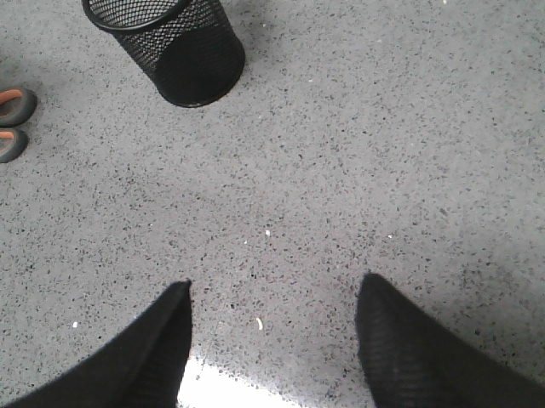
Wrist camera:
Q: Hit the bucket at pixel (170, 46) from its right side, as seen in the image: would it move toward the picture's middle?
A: No
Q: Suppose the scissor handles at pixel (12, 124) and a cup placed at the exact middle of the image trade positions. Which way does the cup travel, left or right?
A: Left
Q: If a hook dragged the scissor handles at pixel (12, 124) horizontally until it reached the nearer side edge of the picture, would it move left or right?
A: Left
